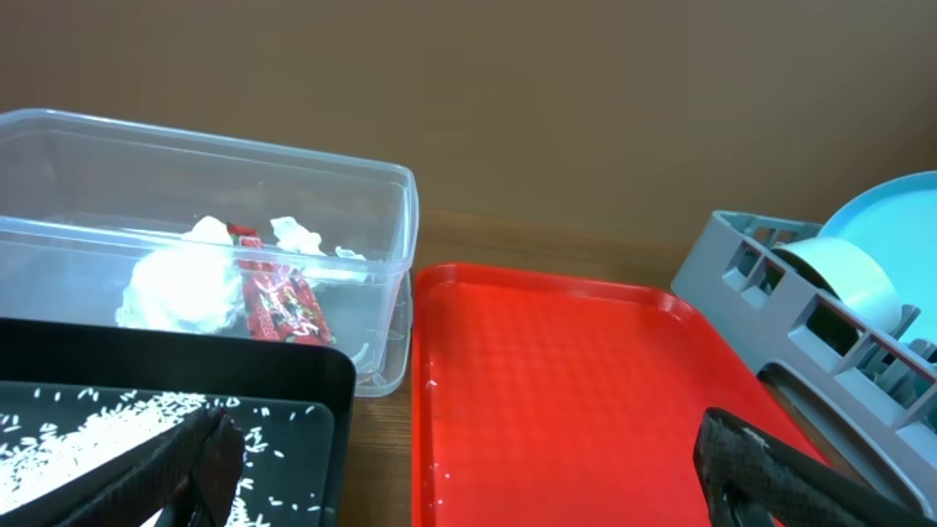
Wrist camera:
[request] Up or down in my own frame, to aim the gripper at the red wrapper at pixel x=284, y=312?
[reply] down
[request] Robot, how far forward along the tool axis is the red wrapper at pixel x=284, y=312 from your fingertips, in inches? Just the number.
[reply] 7.0
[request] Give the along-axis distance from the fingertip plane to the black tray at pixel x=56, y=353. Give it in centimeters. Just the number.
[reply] 15.1
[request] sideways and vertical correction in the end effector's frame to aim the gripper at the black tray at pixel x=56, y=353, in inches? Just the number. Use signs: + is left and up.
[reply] +9.4, -3.7
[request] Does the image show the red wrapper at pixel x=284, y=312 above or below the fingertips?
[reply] above
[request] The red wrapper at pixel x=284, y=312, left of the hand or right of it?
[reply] left
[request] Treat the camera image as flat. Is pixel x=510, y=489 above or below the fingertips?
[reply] below
